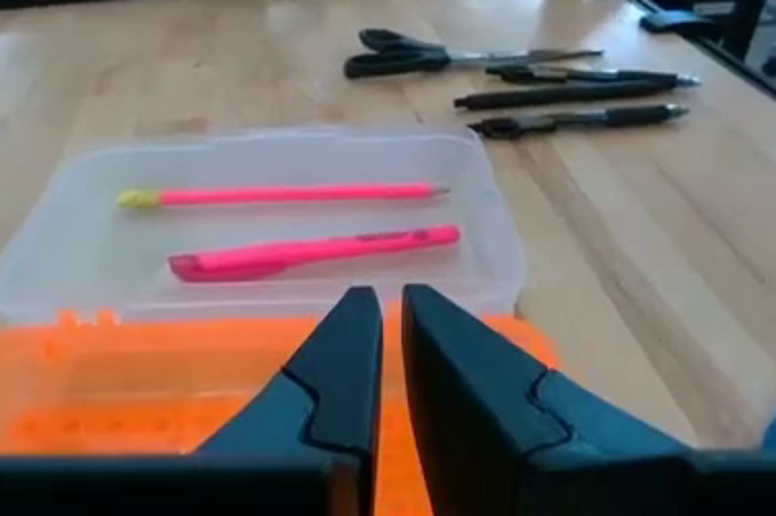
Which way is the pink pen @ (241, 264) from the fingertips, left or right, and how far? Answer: 4.8 cm to the left.
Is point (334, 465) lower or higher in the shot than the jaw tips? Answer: Lower.
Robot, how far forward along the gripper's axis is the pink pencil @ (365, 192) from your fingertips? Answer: 24.3 cm.
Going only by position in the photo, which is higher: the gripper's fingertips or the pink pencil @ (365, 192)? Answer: The pink pencil @ (365, 192).
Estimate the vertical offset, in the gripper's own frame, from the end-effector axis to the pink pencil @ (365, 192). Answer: 6.9 cm down.
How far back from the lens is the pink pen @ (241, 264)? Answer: 30.7 cm.
